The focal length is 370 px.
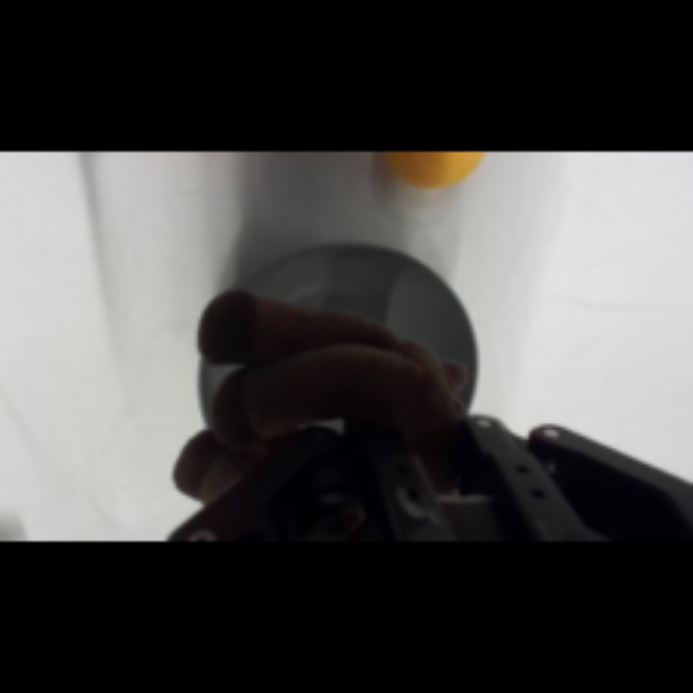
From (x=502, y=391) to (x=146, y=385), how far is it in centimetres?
28.9

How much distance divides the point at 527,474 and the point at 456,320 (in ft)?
0.505

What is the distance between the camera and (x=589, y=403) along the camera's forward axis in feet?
1.150

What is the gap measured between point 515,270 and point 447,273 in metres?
0.056

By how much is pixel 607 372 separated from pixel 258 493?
36.2 cm

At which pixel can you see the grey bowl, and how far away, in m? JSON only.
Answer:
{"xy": [419, 301], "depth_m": 0.236}

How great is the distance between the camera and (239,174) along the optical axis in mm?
238

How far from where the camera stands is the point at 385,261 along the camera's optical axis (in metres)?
0.222

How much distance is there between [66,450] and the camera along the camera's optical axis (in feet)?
0.915

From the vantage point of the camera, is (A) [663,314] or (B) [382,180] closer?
(B) [382,180]

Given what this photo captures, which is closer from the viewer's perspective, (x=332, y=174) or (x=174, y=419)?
(x=332, y=174)

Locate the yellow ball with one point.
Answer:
(428, 165)

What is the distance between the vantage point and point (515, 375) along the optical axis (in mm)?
326

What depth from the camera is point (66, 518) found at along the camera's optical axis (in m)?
0.298

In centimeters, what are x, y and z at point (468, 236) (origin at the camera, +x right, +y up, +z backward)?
(9.0, 8.5, -27.7)

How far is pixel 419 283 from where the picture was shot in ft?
0.744

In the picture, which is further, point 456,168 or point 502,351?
point 502,351

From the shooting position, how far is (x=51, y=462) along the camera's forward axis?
0.280 m

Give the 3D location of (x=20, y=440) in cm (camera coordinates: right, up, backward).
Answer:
(-23.7, -6.5, -27.0)
